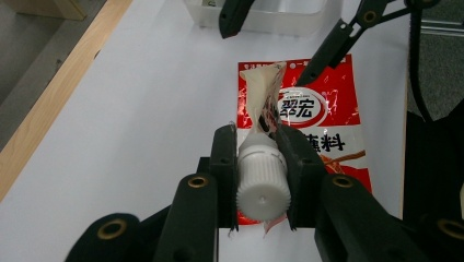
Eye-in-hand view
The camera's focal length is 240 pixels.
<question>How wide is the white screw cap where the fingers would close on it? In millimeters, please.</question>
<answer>about 16mm</answer>
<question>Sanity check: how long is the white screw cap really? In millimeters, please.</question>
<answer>about 34mm</answer>
